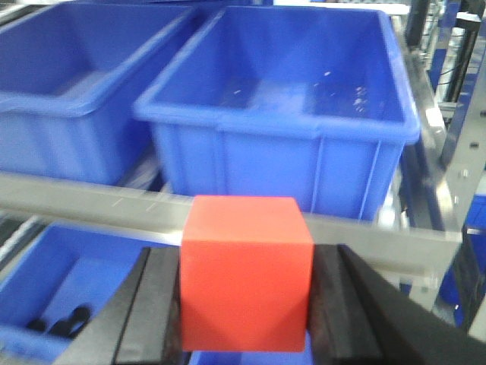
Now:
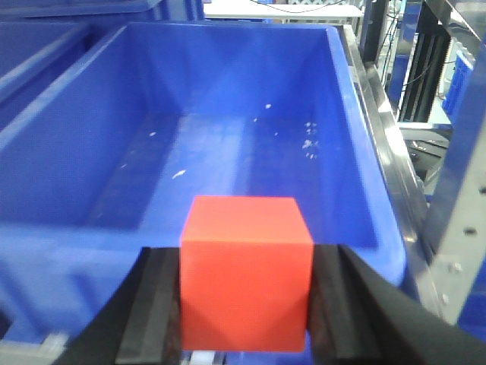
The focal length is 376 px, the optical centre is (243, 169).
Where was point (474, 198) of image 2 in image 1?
[477, 119]
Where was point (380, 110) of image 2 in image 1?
[419, 83]
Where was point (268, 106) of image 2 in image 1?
[327, 73]
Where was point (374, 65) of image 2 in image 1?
[417, 49]
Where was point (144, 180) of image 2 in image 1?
hidden
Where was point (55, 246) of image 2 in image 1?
[218, 119]
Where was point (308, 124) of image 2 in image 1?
[359, 88]
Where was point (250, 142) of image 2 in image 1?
[313, 99]
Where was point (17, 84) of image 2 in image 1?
[161, 44]
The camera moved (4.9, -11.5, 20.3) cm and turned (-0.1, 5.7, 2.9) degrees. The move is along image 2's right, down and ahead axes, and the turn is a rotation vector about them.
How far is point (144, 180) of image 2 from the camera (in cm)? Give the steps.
In image 1: hidden, so can't triangulate
Depth ≈ 56.1 cm
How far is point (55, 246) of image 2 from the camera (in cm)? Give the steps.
In image 1: (218, 119)
Lens distortion: small
With the camera's turn undone = (218, 119) rotated by (0.1, -5.7, -2.9) degrees = (177, 120)
Disparity in y = 120 - 246 = -126 px
Pixels from centre = 120 - 169 = -49 px
Depth = (focal length × move down - pixels from centre × move ahead) / disparity = (376 × (-11.5) - (-49) × 20.3) / (-126) = (-4324 - (-994.7)) / (-126) = -3329.3 / (-126) = 26.4 cm
